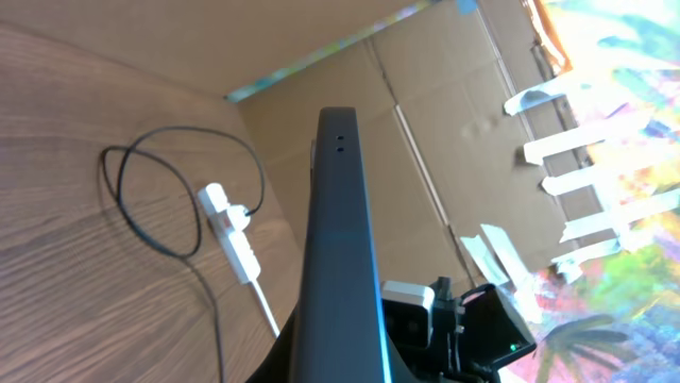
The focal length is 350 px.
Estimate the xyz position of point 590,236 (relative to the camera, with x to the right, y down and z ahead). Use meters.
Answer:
(0.706, 0.127, 0.970)

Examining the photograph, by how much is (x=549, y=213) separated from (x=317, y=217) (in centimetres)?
107.7

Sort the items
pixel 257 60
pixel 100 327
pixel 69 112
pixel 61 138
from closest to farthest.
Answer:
pixel 100 327 < pixel 61 138 < pixel 69 112 < pixel 257 60

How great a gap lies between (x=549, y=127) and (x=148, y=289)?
101.8 centimetres

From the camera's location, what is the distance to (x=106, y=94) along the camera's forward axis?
545mm

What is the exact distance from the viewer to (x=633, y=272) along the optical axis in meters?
0.965

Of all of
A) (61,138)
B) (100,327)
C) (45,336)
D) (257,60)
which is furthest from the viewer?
(257,60)

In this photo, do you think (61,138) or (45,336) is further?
(61,138)

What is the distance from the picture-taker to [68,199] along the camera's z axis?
41.0cm

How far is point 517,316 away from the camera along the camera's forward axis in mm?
322

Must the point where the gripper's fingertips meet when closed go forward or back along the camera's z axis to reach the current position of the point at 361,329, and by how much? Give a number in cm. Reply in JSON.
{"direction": "back", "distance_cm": 3.3}

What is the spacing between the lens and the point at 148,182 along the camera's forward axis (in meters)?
0.552

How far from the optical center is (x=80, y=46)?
0.528 m

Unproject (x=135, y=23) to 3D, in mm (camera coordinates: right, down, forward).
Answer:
(-326, -266, 542)

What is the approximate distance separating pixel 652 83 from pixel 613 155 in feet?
0.677

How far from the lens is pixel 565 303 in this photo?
998mm

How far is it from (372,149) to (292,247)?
37.3cm

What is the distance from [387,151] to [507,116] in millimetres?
346

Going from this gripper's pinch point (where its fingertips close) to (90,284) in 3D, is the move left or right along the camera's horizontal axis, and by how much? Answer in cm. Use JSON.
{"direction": "left", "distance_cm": 28.6}

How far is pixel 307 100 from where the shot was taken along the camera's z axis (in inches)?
41.07

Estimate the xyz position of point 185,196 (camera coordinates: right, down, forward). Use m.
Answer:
(-0.286, 0.008, 0.632)

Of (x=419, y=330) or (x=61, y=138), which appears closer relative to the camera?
(x=419, y=330)

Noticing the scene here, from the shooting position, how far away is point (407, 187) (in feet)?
3.353

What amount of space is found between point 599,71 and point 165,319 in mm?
1151

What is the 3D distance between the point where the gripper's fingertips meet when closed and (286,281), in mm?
825

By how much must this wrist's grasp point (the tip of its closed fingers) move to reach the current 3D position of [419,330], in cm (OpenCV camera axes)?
(5.9, 6.8, 15.9)

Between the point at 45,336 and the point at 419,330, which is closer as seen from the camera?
the point at 419,330
